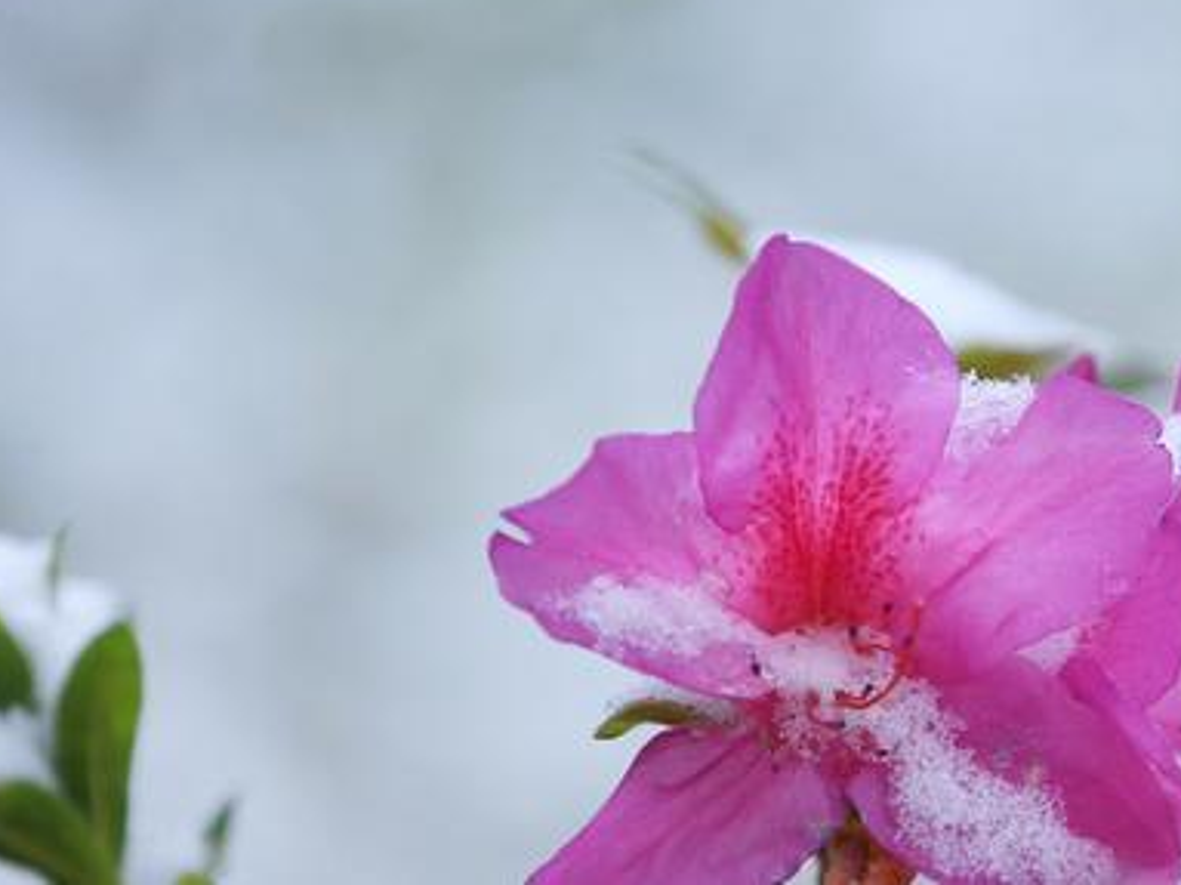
Please report the distance between the lens and the green leaf seen at (x=100, y=732). (in cm) ~35.3 cm
I need to know if the spot at pixel (x=556, y=507) is closer than 10 cm to the camera. no
What depth would a depth sensor at the camera report for the spot at pixel (x=905, y=408)? (in cm) ~33.3 cm
